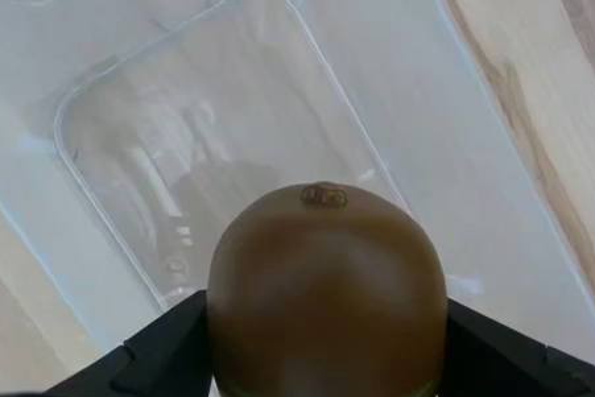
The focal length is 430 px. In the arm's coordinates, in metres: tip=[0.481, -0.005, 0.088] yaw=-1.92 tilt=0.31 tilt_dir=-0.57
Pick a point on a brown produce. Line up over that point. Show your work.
Brown produce: pixel (327, 294)
Where the gripper would land: (328, 316)
Gap right in the picture ~ -0.005 m
Gap up in the picture ~ 0.011 m
Picture right, in the arm's axes = (cos(yaw), sin(yaw)) = (cos(-1.92), sin(-1.92)) = (-0.342, -0.940)
Picture up, in the arm's axes = (-sin(yaw), cos(yaw)) = (0.940, -0.342)
Move = gap right * picture right + gap up * picture up = -0.005 * (-0.342, -0.940) + 0.011 * (0.940, -0.342) = (0.012, 0.001) m
Goal = tip + move = (0.481, -0.005) + (0.012, 0.001) = (0.493, -0.004) m
Distance to move = sqrt(0.012**2 + 0.001**2) = 0.012 m
Already lined up (within 0.02 m)? 0.012 < 0.02, so yes
